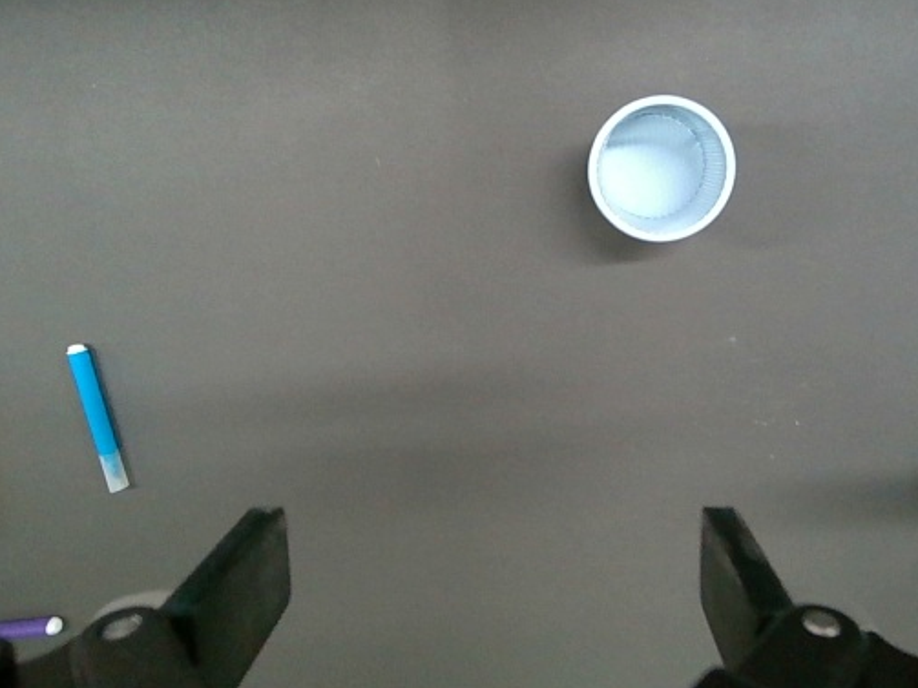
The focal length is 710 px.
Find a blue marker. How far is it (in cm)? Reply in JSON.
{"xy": [81, 364], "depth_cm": 59.5}
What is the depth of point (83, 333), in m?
0.602
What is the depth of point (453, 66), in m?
0.538
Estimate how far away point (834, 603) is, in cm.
58.5
